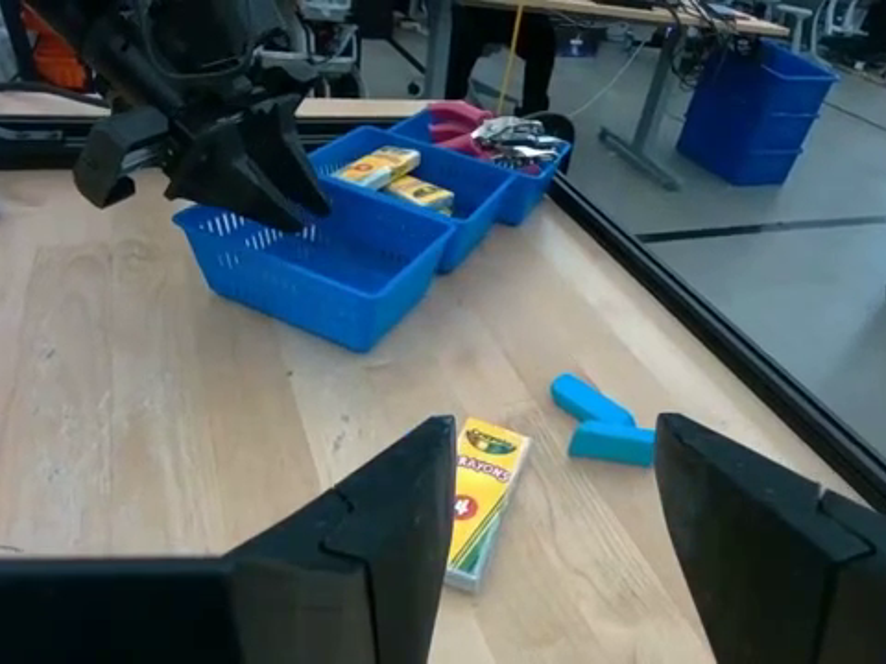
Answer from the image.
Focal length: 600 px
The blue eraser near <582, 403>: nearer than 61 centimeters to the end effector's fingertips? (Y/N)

Y

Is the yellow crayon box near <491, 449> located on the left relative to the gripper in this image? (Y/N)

Y

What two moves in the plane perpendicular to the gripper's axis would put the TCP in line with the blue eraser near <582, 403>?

Go 1.6 inches to the right and 4.5 inches down.

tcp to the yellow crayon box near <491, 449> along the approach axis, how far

About 7.4 inches, forward only.

